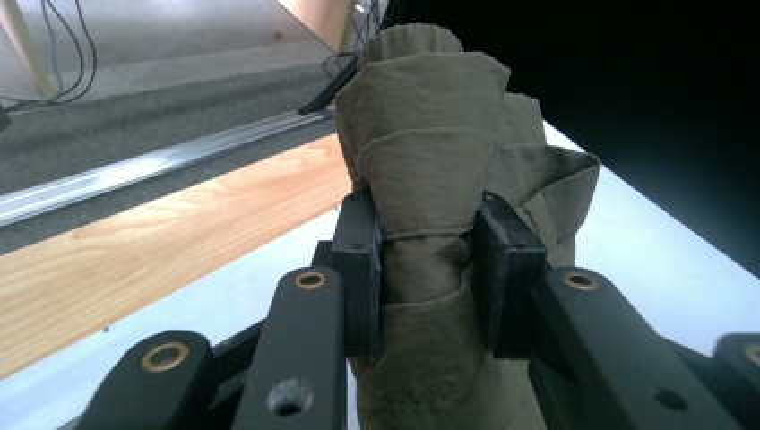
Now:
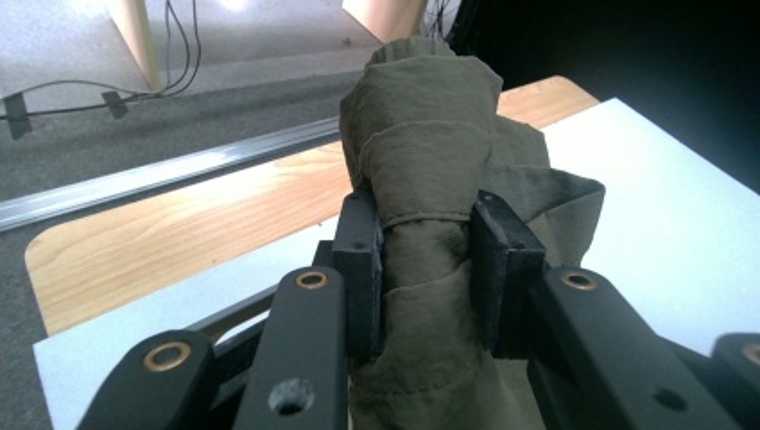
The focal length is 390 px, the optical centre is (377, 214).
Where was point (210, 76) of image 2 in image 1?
[117, 78]
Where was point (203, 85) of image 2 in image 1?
[108, 88]
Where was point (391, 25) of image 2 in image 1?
[325, 16]
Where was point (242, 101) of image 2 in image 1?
[155, 106]
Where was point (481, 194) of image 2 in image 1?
on the gripper
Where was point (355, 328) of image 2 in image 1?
on the gripper
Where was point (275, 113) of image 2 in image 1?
[193, 119]
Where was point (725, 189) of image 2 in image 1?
[638, 211]
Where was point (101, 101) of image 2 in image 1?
out of view
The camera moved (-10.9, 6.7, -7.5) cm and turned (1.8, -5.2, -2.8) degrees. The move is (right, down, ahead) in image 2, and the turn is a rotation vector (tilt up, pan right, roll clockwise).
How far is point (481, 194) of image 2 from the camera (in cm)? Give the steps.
Match in image 1: it moves with the camera, so can't triangulate
Depth ≈ 10.0 cm
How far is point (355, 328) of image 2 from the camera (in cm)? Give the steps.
Match in image 1: it moves with the camera, so can't triangulate
Depth ≈ 8.0 cm
